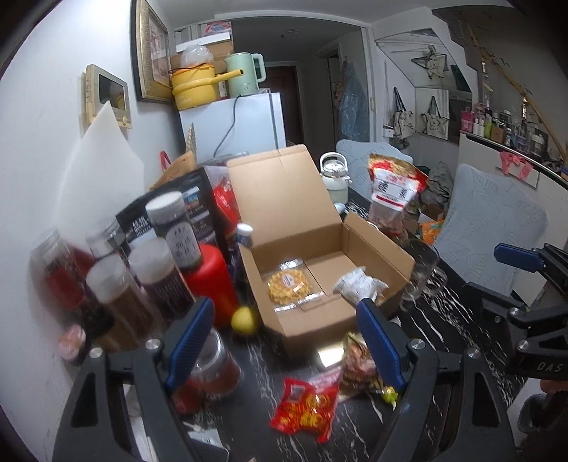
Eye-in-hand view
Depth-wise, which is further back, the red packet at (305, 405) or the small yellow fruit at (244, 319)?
The more distant is the small yellow fruit.
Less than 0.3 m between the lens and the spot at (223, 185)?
No
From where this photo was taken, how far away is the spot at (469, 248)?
The camera is 0.590 m from the spot at (469, 248).
